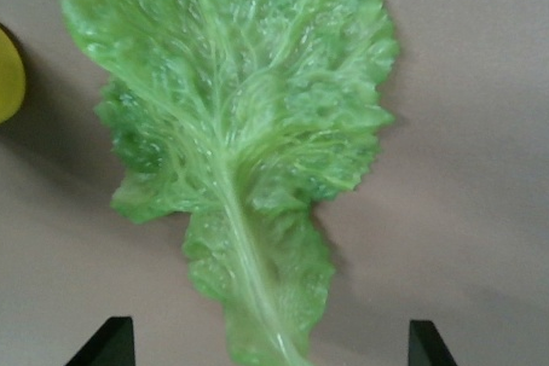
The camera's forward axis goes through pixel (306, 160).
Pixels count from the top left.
Find the lettuce leaf in the camera frame (x right, y down, z forward) and report its coordinates in inches.

(-0.8, -1.5, 6.4)

